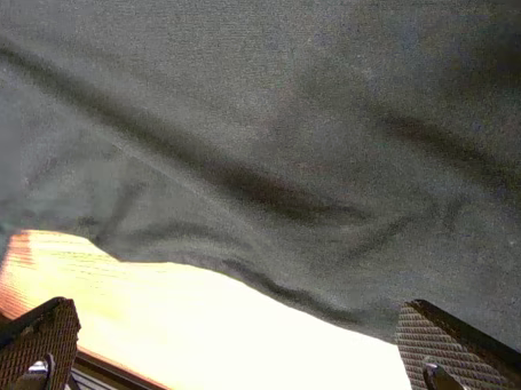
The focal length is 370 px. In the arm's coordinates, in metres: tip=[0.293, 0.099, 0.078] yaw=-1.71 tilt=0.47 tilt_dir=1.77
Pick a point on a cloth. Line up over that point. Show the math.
Cloth: pixel (321, 137)
Going straight down, the gripper lands at: (325, 163)
Error right in the picture ≈ -0.004 m
Error up in the picture ≈ 0.012 m
Picture right, in the arm's axes = (cos(yaw), sin(yaw)) = (cos(-1.71), sin(-1.71)) = (-0.139, -0.990)
Picture up, in the arm's axes = (-sin(yaw), cos(yaw)) = (0.990, -0.139)
Move = error right × picture right + error up × picture up = -0.004 × (-0.139, -0.990) + 0.012 × (0.990, -0.139) = (0.012, 0.002) m
New position = tip + move = (0.293, 0.099) + (0.012, 0.002) = (0.305, 0.101) m
Distance to move = √(0.012² + 0.002²) = 0.012 m
Lined up before the move (within 0.02 m)? 0.012 < 0.02, so yes
